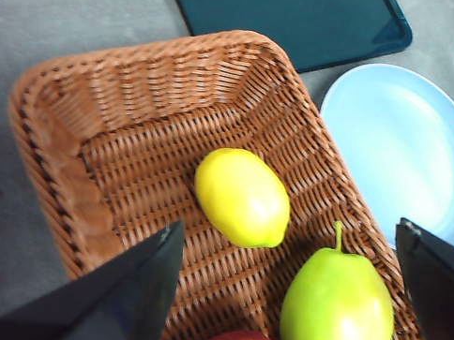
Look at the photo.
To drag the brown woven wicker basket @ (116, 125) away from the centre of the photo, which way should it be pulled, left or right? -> Left.
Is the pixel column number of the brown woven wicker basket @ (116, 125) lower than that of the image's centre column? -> Yes.
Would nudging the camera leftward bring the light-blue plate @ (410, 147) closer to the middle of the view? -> No.
